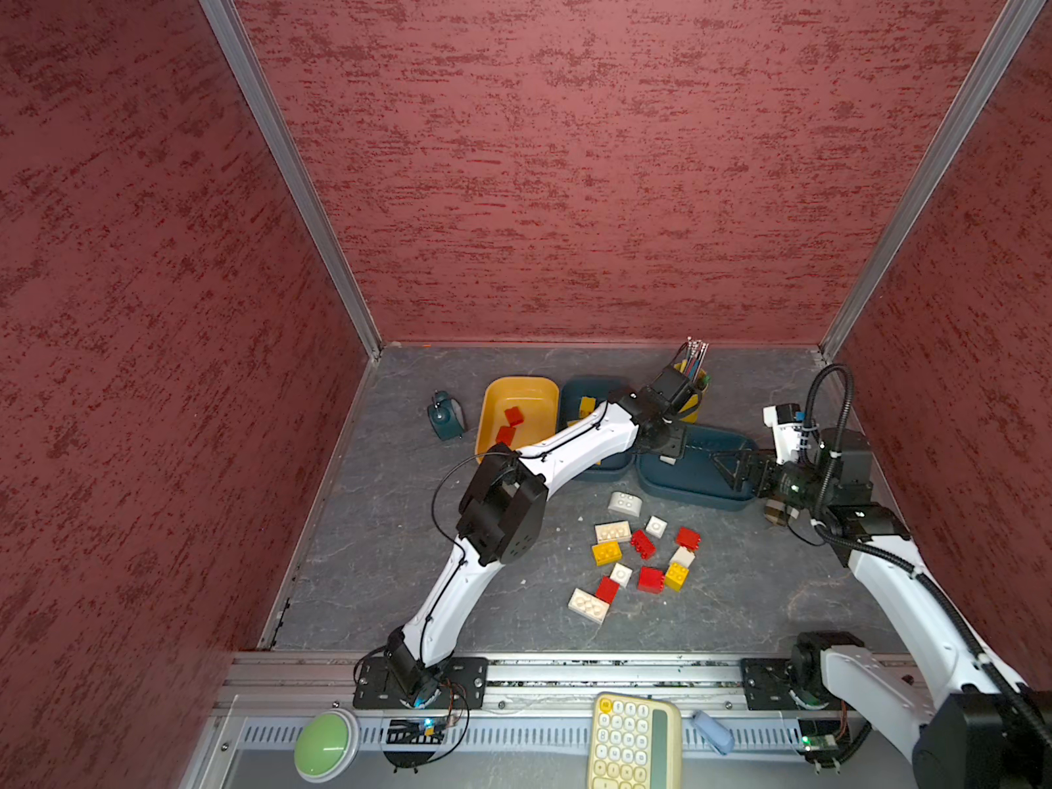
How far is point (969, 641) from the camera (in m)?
0.446
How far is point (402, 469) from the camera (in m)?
1.015
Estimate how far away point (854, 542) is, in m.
0.568
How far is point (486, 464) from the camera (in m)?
0.581
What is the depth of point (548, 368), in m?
1.207
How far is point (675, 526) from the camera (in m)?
0.932
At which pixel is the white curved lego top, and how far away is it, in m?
(620, 501), 0.944 m
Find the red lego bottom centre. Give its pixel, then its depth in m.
(606, 590), 0.840 m
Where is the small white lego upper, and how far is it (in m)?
(655, 525), 0.927 m
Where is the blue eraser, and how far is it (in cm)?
(711, 728), 69.5 cm
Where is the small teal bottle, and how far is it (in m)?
(446, 415), 0.998 m
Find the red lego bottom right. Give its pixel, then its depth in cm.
(649, 579), 86.1 cm
